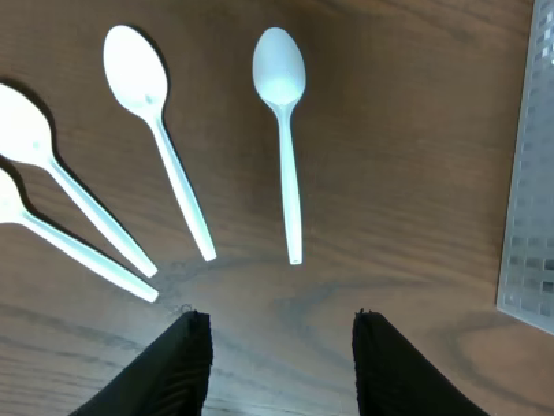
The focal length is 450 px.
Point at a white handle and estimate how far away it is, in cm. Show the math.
Pixel: (101, 266)
Edges: (22, 217), (155, 297)
Size in pixels = sqrt((155 - 22)**2 + (297 - 217)**2) = 155 px
Physical size ~ 10.2 cm
Depth = focal length * physical size / size in pixels = 450 * 10.2 / 155 = 29.6 cm
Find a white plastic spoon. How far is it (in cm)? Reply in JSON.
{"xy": [10, 121], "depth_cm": 29.4}
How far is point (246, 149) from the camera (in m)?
0.31
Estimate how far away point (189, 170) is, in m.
0.31
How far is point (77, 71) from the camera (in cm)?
30.8
